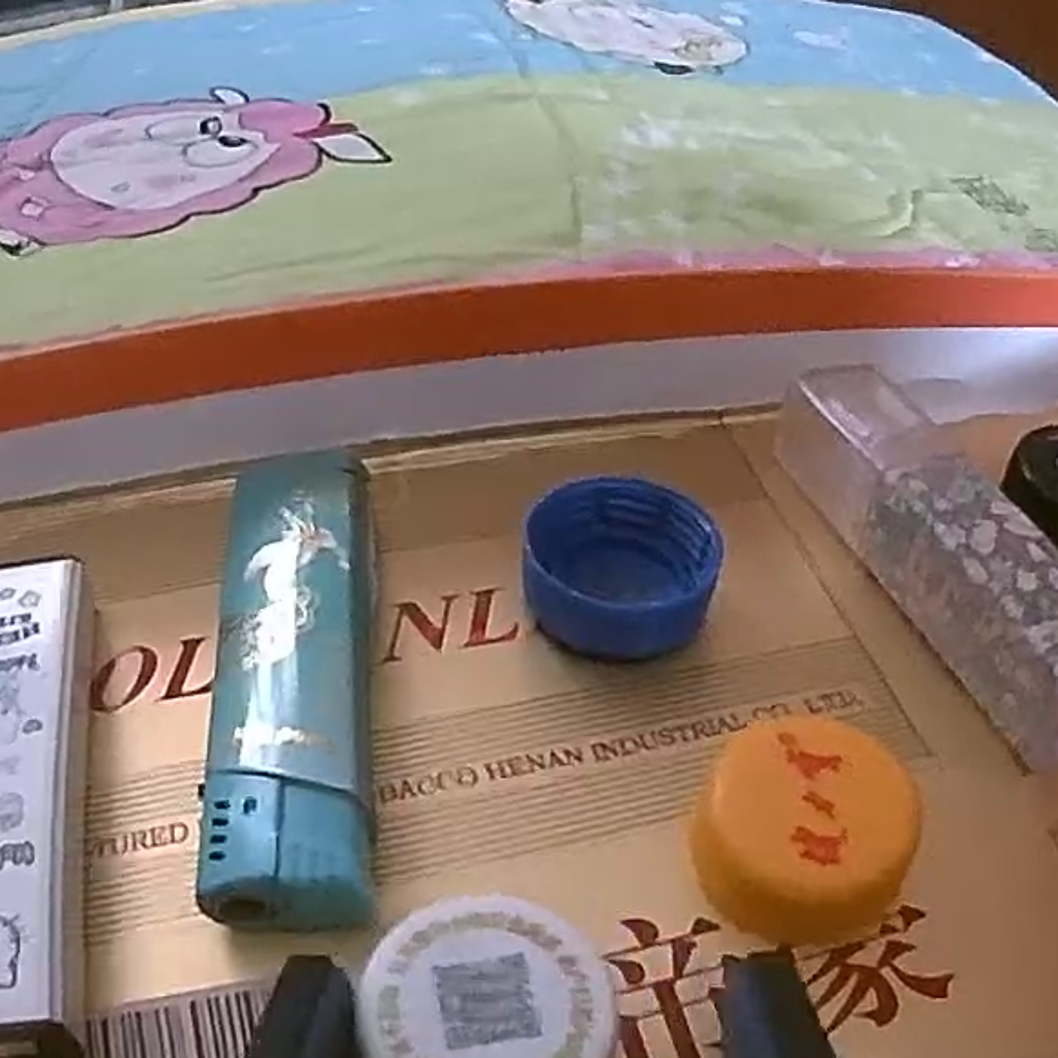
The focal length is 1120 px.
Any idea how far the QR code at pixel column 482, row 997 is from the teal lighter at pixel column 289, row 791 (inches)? 1.4 inches
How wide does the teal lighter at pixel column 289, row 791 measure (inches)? 0.8 inches
